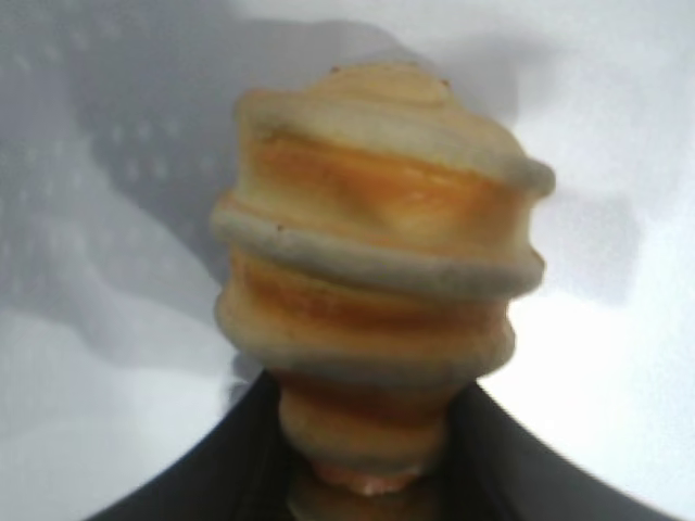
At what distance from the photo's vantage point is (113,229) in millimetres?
132

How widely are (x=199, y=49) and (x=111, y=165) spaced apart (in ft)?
0.11

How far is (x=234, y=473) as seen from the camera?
7.4 cm

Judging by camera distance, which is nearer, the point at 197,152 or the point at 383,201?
the point at 383,201

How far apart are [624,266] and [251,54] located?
0.326ft

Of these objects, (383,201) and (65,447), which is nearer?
(383,201)

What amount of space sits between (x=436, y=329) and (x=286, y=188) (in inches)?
1.25

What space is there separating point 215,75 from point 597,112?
82 millimetres

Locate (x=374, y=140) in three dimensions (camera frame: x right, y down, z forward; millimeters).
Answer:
(3, -15, 80)

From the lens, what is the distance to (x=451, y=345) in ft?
0.28

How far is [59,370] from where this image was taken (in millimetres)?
145

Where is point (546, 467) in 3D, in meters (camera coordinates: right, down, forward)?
(0.026, 0.029, 0.075)

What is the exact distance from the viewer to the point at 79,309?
139 mm

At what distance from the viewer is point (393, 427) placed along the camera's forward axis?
0.09 metres

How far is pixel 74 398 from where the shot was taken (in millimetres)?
149

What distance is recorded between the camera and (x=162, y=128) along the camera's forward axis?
0.405 feet

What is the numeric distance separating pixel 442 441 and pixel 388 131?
51 millimetres

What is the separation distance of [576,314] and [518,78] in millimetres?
60

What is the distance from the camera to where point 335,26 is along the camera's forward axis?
0.12 meters

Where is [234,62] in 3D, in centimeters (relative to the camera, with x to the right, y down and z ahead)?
(-2.4, -3.9, 11.7)

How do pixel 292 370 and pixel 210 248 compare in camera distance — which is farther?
pixel 210 248
